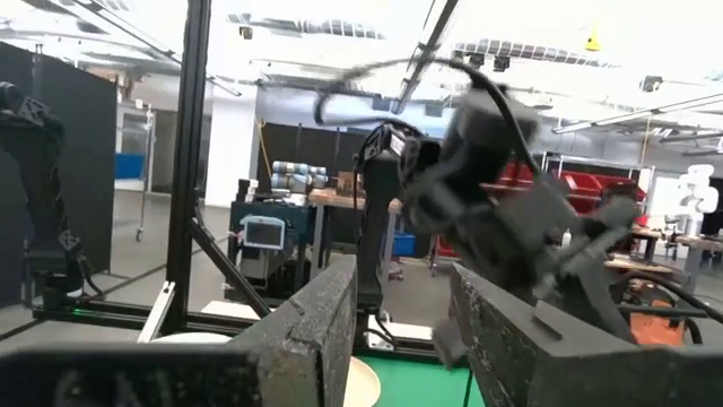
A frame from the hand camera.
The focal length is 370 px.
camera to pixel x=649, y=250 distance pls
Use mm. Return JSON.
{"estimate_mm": 3322}
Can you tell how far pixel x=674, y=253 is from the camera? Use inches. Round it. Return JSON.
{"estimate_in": 118}
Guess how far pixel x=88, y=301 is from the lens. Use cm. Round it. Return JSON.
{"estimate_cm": 74}
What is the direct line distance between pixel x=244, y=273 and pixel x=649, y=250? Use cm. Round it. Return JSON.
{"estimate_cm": 357}
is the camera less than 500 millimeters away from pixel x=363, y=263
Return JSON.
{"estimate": false}
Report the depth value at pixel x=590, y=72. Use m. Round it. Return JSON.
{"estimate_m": 4.03}
